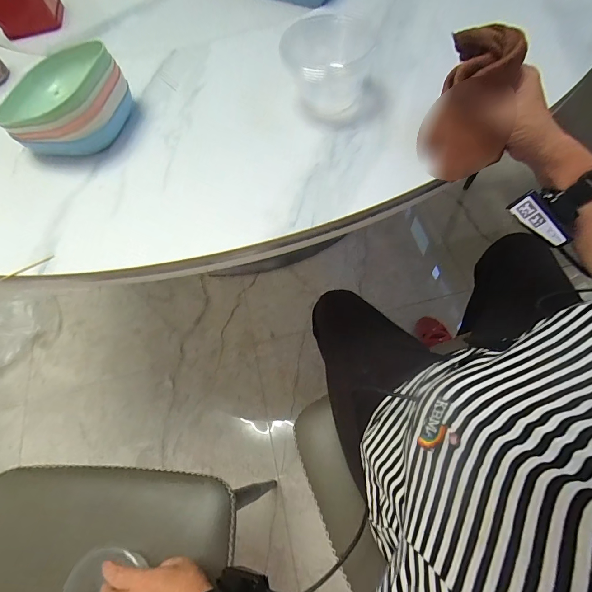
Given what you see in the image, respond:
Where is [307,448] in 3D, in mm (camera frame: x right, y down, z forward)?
(19, 243, 534)

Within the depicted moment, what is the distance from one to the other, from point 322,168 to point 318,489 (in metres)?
0.46

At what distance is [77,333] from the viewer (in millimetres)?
1086

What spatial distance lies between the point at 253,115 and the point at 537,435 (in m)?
0.45

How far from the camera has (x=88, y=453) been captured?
3.164 feet

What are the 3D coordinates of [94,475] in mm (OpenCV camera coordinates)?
(-327, 292, 553)

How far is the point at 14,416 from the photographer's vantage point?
1036 mm

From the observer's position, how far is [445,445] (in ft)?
0.75

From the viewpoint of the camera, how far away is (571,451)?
17.1cm

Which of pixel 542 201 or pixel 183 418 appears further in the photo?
pixel 183 418

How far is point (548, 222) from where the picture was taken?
1.152 feet

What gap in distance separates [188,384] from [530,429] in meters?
0.98

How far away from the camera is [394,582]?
0.21 m

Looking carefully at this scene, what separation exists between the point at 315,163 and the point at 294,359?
0.72 m

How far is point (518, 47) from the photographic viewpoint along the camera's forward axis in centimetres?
30.9

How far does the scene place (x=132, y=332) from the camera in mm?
1075

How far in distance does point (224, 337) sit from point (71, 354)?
475mm

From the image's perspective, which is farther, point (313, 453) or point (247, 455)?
point (247, 455)

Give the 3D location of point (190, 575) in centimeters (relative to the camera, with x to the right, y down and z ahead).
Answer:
(-12.4, 32.8, 39.4)

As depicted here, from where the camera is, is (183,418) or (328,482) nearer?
(328,482)

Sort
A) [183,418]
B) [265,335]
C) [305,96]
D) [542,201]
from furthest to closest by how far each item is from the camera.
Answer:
1. [265,335]
2. [183,418]
3. [305,96]
4. [542,201]

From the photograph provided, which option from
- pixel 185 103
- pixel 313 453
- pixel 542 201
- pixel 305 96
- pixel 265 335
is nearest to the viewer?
pixel 542 201

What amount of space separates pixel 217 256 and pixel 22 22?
654mm
